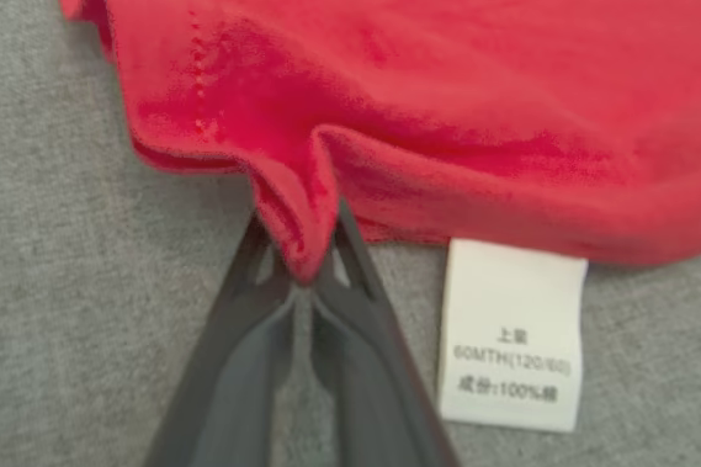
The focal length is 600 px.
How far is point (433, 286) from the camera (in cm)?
11.0
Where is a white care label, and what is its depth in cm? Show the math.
Location: (511, 291)
Opposite edges: (504, 425), (521, 250)
Apparent size = sqrt((521 - 504)^2 + (425 - 250)^2) = 176 px
Actual size ≈ 3.1 cm
Distance = focal length * actual size / apparent size = 600 * 3.1 / 176 = 10.6 cm
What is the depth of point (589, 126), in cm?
12.6
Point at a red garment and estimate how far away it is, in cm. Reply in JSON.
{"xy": [599, 4], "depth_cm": 14.8}
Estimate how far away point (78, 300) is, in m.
0.099
